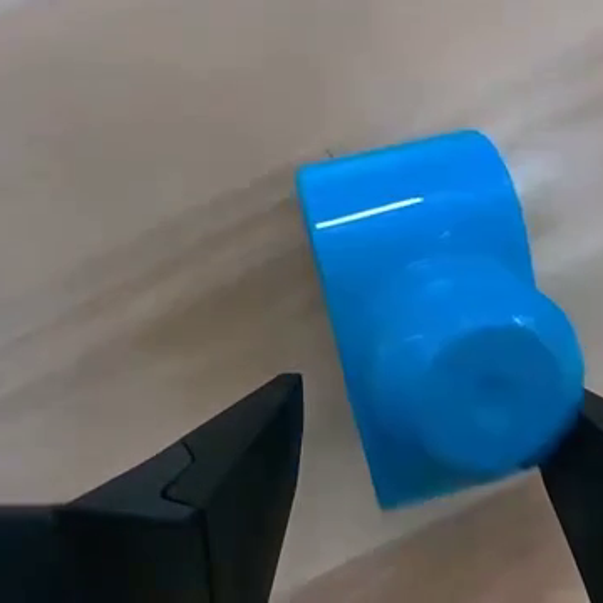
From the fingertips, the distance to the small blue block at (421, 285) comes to 3.7 centimetres.
